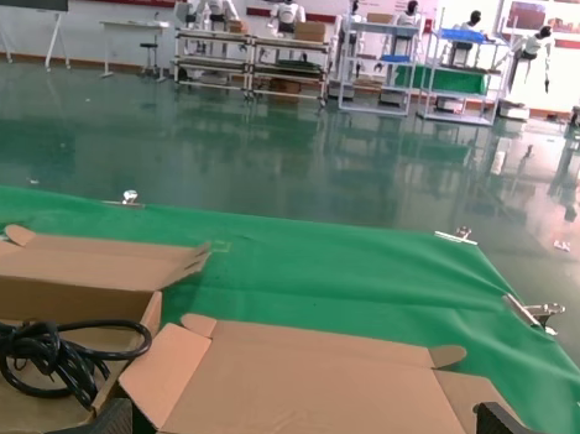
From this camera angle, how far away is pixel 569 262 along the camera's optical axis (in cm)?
274.3

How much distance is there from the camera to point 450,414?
0.404 meters

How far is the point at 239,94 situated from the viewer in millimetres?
5784

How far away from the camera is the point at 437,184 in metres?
3.733

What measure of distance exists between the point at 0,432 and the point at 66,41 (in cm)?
681.8

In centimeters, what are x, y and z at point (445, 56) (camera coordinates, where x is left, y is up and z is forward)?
(-181.6, 187.9, 564.9)

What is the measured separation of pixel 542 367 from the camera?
20.89 inches

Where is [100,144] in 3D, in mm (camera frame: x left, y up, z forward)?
(1492, 575, 3757)

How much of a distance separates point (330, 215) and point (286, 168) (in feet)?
2.704

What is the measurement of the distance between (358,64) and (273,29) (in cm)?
109.5

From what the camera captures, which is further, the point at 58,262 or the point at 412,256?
the point at 412,256

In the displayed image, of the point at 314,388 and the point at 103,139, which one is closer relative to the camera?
the point at 314,388

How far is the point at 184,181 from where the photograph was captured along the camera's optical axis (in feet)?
10.766

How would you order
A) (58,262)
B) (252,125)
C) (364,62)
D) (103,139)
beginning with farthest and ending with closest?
(364,62) → (252,125) → (103,139) → (58,262)

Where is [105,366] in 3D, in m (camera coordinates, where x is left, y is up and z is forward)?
(0.160, -0.130, 0.417)

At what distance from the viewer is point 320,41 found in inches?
210.51

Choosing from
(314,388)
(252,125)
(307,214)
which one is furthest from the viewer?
(252,125)

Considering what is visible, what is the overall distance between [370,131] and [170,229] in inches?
172.84

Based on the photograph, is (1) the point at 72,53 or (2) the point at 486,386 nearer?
(2) the point at 486,386

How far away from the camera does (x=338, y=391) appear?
420 millimetres

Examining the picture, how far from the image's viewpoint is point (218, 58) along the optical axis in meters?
5.649

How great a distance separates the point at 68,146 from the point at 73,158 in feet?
0.983

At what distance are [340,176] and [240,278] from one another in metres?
3.085
